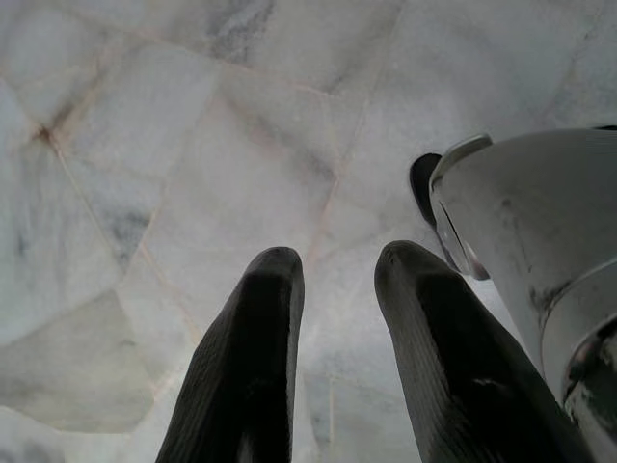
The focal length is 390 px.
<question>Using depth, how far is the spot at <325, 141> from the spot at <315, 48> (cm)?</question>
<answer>15.1 cm or so.</answer>
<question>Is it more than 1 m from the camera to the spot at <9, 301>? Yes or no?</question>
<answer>no</answer>
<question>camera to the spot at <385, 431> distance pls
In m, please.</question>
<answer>Somewhere near 0.671 m.</answer>
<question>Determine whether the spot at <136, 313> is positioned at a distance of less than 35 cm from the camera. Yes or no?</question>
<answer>no</answer>
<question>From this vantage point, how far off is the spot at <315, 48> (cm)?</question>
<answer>The spot at <315, 48> sits about 63.7 cm away.</answer>
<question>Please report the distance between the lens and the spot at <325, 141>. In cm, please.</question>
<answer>Close to 64.5 cm.</answer>
